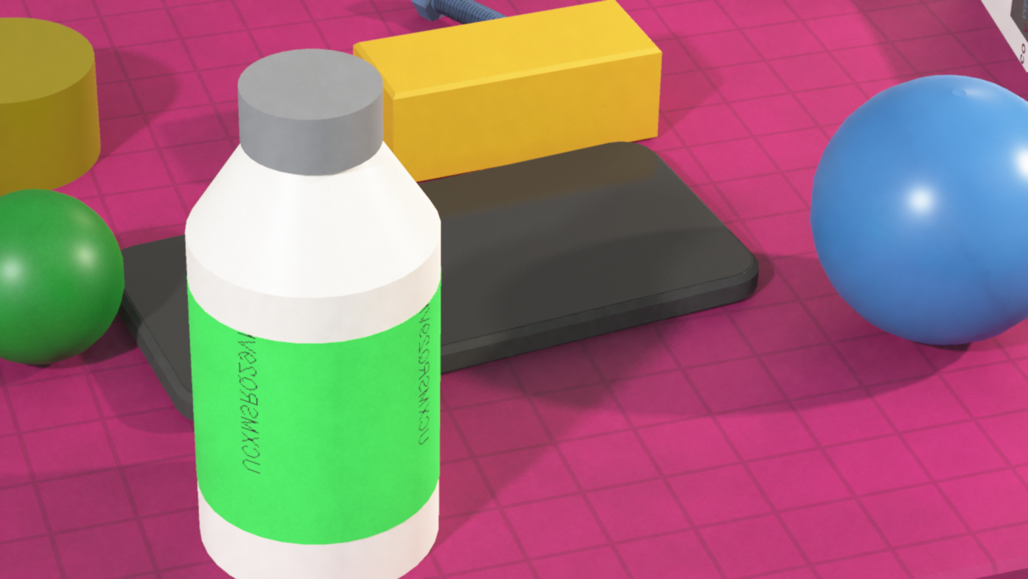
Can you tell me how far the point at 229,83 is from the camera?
0.829 metres

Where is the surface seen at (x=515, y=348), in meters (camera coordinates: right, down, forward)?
(0.000, 0.015, 0.713)

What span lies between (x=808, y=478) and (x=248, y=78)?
0.563 ft

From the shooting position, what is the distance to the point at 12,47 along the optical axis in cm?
78.4

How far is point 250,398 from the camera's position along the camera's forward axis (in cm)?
61.0

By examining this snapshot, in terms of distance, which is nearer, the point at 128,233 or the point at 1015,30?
the point at 128,233

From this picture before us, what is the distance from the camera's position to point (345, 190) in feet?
1.949

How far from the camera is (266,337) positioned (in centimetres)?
60.0

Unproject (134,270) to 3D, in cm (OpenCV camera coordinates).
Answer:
(-9.6, -0.5, 73.0)

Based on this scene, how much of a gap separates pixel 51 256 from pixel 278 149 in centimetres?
11.4

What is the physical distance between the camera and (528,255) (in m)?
0.740

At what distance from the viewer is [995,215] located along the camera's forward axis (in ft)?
2.237

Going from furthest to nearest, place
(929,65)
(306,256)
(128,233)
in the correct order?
(929,65), (128,233), (306,256)

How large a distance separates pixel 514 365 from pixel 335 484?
0.104m

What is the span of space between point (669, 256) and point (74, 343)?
15.5 cm

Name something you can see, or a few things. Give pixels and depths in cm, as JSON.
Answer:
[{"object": "ball", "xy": [54, 276], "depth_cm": 68.3}, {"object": "block", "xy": [515, 88], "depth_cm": 77.9}]

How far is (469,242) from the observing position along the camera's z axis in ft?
2.443

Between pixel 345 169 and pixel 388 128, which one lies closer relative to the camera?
pixel 345 169
